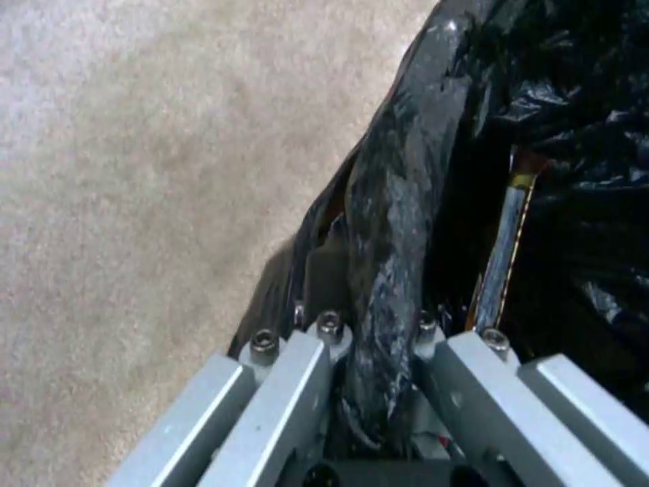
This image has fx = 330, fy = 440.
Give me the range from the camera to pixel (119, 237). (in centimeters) That's 31.0cm.
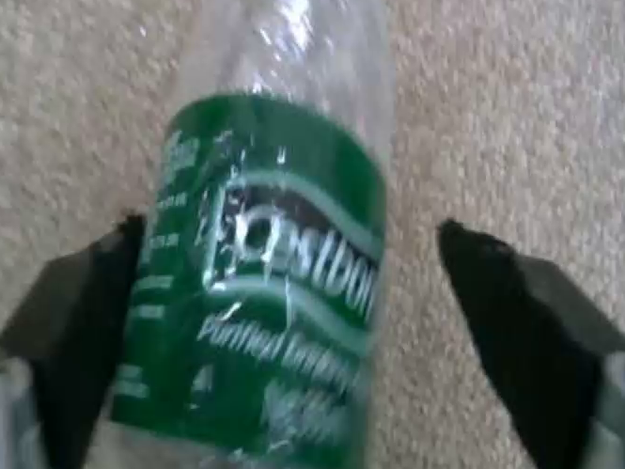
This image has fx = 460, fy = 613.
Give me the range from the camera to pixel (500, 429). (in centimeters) That's 14.8cm.
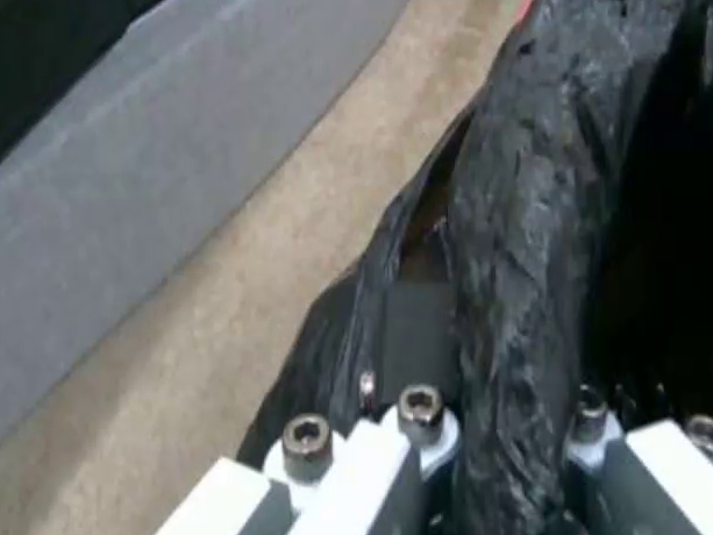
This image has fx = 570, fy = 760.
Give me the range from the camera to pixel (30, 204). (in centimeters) That's 44.2cm.
